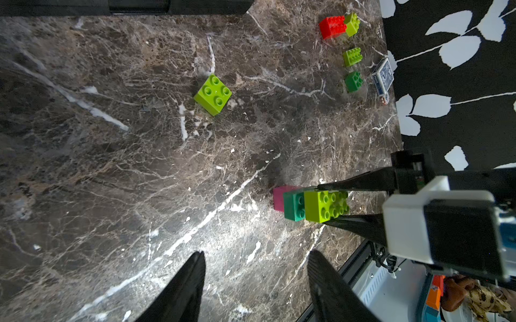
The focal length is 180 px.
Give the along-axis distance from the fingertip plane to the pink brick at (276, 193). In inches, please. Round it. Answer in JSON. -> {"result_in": 6}
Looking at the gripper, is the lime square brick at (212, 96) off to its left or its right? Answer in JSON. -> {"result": "left"}
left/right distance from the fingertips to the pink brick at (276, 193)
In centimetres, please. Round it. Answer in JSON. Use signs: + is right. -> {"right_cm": 3}
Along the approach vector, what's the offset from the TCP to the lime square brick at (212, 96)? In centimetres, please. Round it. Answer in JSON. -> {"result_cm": 15}
